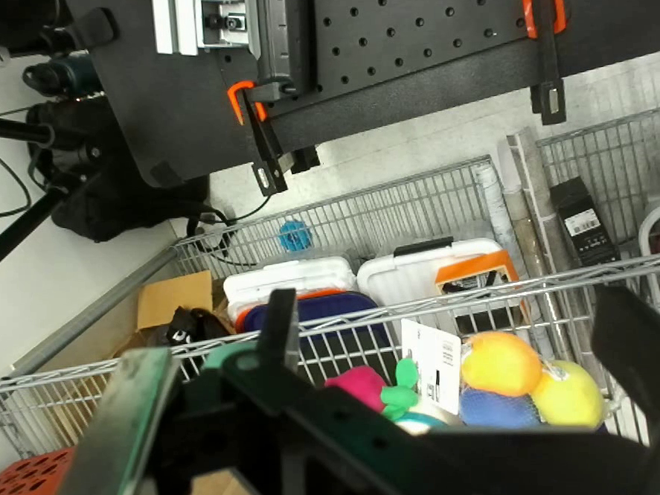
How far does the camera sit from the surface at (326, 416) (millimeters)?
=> 90 mm or so.
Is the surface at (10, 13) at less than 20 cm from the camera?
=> no
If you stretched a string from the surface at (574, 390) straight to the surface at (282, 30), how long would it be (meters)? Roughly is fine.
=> Close to 0.44 m.
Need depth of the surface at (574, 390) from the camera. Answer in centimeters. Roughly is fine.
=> About 55 cm.
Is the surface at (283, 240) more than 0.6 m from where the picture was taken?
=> yes
